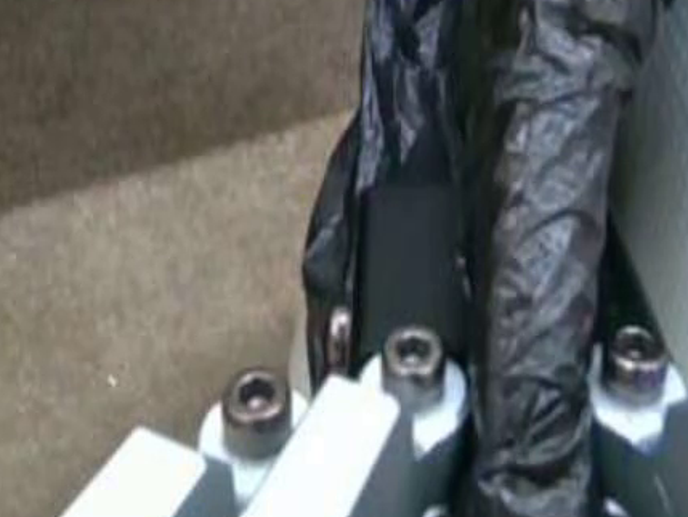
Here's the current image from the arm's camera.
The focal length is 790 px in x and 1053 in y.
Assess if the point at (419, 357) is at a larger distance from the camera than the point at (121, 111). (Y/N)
N
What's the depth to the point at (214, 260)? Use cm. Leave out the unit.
48.8
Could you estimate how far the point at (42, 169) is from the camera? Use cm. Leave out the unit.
47.4
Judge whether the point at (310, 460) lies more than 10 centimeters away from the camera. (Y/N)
N
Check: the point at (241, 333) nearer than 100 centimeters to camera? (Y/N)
Y
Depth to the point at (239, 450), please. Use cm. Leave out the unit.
9.6
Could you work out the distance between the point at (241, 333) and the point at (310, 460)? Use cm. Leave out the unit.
40.0
